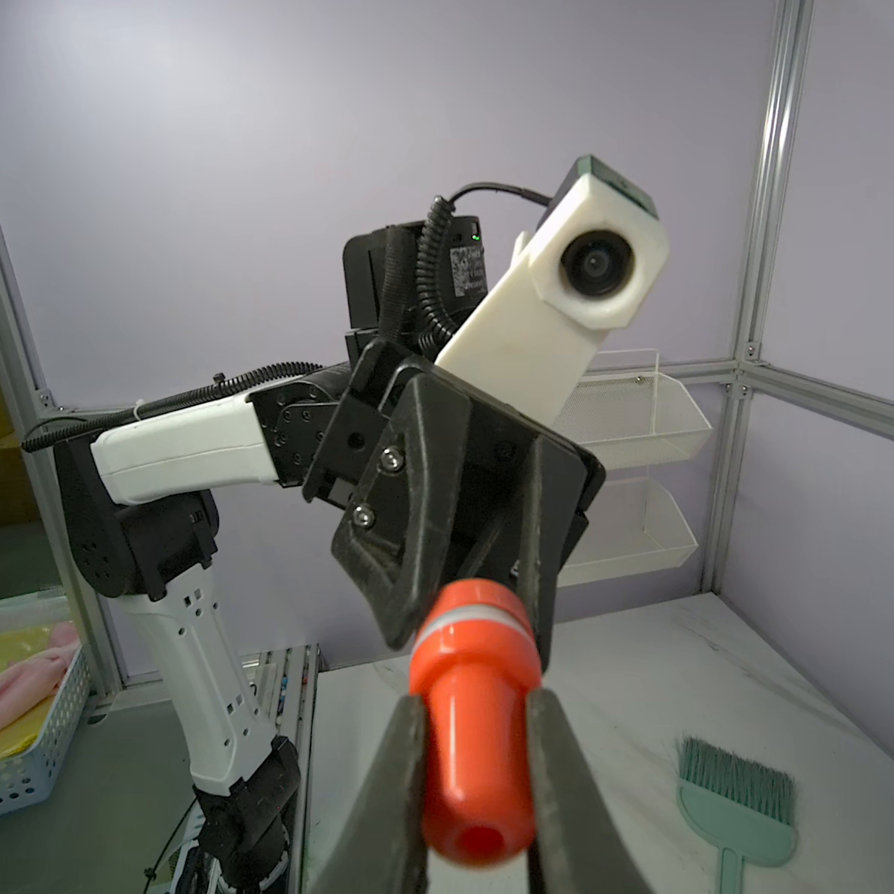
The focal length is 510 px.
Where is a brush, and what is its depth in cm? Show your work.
Location: (733, 795)
Edges: (682, 815), (794, 815)
Span in the image = 794 − 682 = 112 px
True span ≈ 12.2 cm
Distance from the camera = focal length × true span ÷ span in the image = 510 × 12.2 ÷ 112 = 55.6 cm
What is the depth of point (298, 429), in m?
0.292
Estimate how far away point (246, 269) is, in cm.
64.7
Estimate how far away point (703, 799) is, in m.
0.582
